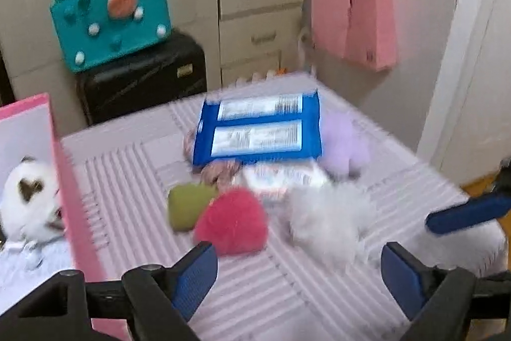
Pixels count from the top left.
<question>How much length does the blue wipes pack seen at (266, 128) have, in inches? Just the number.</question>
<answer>5.0</answer>
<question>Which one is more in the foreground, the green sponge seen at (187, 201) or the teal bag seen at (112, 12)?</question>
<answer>green sponge</answer>
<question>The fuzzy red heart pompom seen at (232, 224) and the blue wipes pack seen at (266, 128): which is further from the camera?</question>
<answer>blue wipes pack</answer>
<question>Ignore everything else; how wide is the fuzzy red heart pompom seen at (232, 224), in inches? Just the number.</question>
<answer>2.4</answer>
